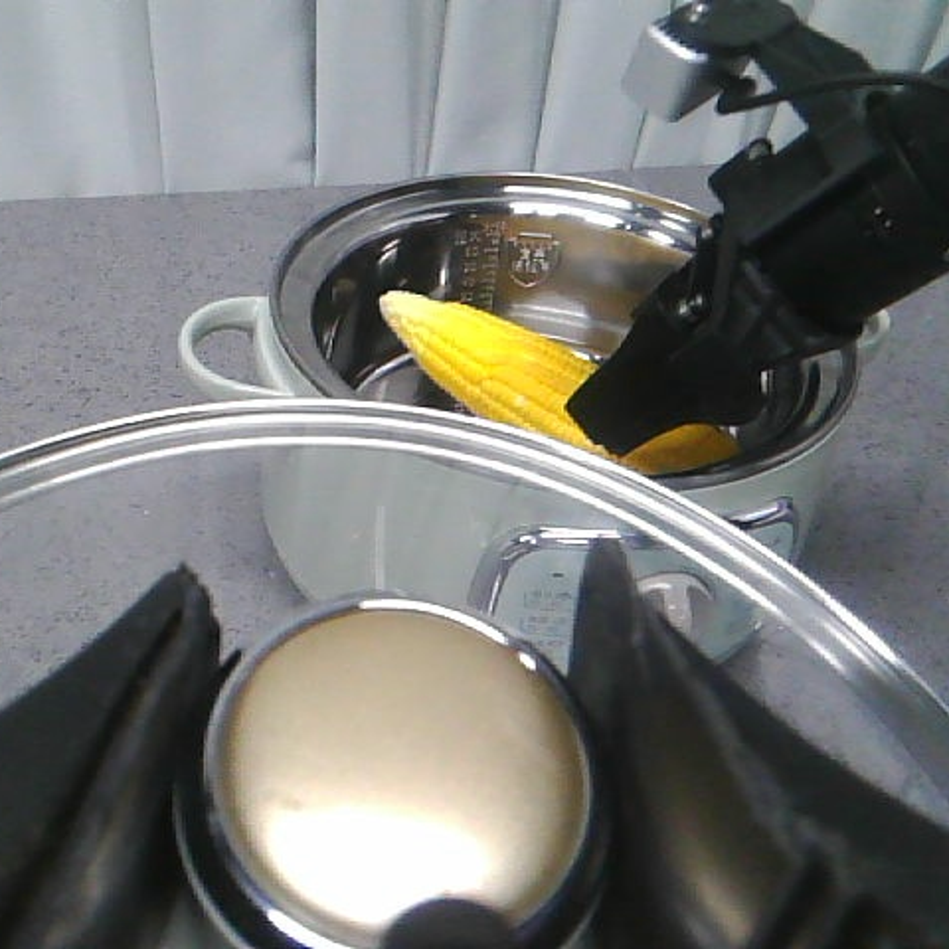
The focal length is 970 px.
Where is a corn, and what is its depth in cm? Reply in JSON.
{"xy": [513, 374], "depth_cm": 42.4}
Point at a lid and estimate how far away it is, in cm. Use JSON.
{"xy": [398, 762], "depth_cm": 9.4}
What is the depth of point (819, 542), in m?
0.488
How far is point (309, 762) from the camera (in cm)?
9.3
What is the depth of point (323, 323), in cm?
41.3
